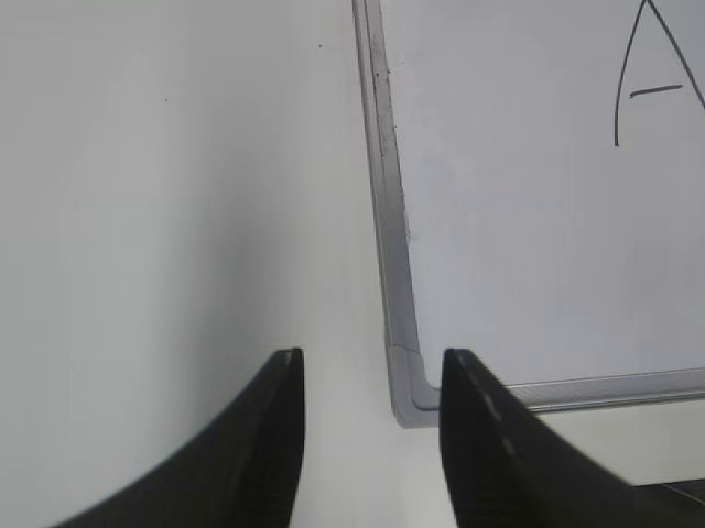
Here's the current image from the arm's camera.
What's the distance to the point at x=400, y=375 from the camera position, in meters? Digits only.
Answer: 0.328
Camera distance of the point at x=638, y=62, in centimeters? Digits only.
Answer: 38.3
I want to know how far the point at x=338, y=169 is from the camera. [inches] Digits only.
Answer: 14.4
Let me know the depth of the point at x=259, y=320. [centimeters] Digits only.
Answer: 34.0
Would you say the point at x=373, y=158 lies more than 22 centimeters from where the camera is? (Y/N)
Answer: Y
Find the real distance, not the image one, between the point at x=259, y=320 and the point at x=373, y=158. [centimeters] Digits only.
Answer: 13.1
